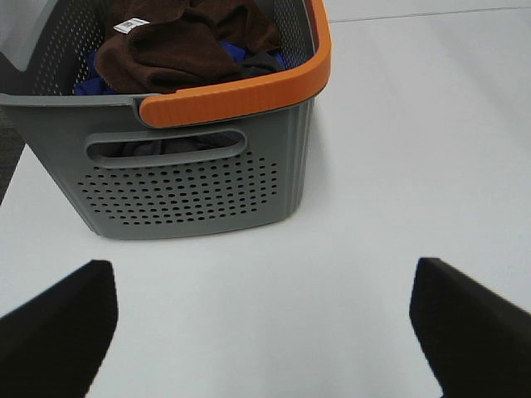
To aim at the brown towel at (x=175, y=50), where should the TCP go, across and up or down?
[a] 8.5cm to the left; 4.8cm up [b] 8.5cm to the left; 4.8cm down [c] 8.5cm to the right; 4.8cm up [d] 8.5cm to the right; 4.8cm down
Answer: a
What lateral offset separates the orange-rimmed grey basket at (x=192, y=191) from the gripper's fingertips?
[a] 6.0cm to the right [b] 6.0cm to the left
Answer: b
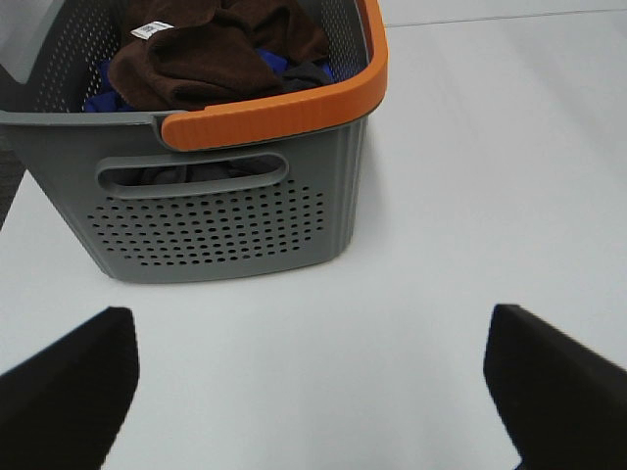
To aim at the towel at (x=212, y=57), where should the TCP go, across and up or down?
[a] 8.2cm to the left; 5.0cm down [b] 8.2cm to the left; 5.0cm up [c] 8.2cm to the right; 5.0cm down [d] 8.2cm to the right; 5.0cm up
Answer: b
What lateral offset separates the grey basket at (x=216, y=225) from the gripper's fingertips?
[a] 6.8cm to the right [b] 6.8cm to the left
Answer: b
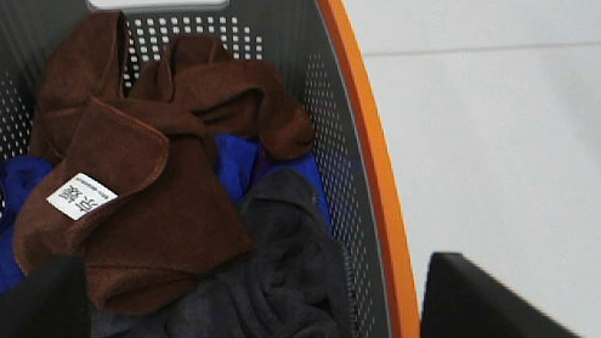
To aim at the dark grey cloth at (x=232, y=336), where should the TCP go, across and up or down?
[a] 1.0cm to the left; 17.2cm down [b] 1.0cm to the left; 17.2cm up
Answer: a
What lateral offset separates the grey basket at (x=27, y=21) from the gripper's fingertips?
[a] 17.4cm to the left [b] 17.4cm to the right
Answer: a
